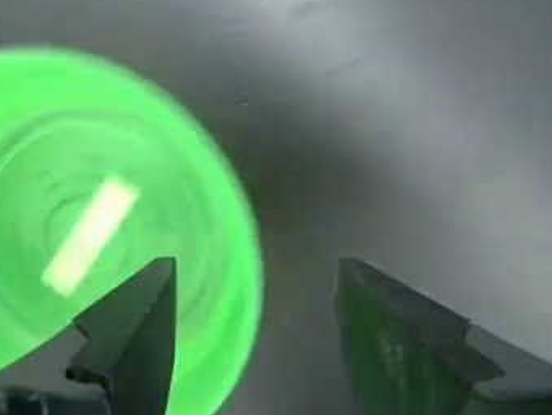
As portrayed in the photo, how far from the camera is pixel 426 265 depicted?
0.465ft

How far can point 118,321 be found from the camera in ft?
0.242

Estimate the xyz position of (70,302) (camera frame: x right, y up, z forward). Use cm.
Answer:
(-6.1, -2.8, 14.8)

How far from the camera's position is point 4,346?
145mm

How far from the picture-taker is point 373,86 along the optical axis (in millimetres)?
134

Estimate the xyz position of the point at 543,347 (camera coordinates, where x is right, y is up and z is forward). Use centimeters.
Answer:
(6.7, -3.5, 14.5)

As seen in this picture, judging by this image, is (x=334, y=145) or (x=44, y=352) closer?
(x=44, y=352)

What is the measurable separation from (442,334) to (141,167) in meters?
0.094

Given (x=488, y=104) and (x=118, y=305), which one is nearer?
(x=118, y=305)

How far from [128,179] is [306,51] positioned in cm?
5.9

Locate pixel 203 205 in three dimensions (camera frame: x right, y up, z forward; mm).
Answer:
(-20, 1, 143)

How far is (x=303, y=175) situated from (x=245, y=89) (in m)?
0.027

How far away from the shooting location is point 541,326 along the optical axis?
0.474 ft

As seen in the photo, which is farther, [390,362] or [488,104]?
[488,104]

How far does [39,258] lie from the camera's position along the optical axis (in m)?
0.145

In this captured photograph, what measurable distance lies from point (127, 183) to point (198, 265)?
0.030m

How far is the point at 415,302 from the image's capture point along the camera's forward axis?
0.280 ft

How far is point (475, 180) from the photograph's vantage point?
0.138m

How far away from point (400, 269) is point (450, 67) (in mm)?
52

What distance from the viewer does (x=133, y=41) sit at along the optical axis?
0.428ft
